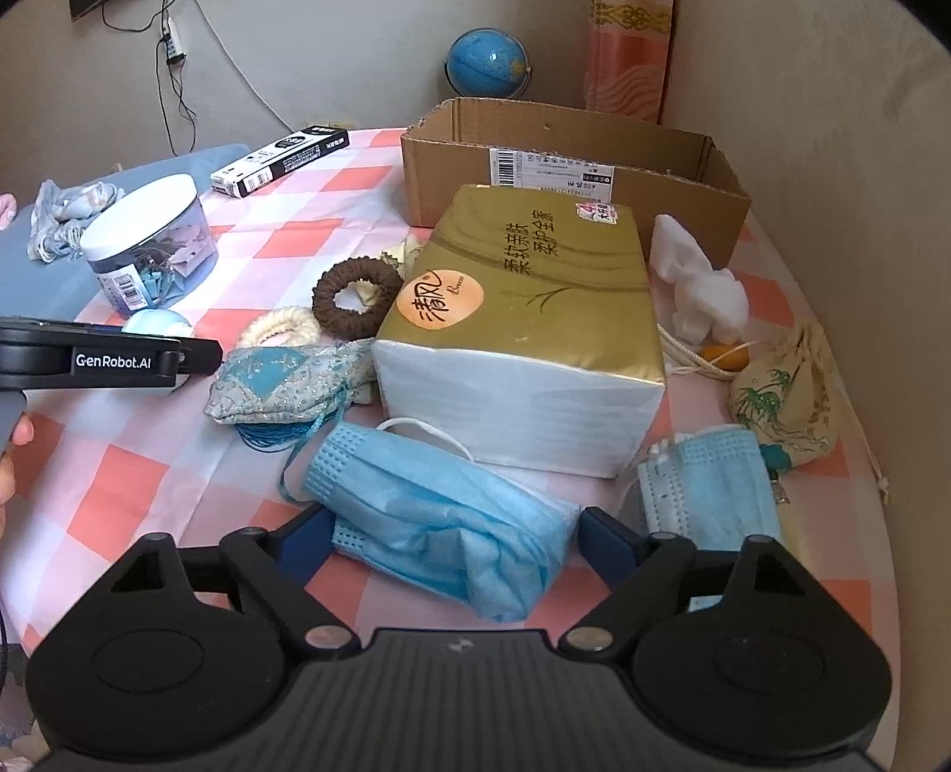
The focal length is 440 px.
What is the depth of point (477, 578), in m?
0.110
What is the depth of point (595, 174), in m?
0.229
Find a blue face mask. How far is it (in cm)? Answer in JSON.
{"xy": [431, 518], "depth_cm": 11.6}
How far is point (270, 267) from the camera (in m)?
0.276
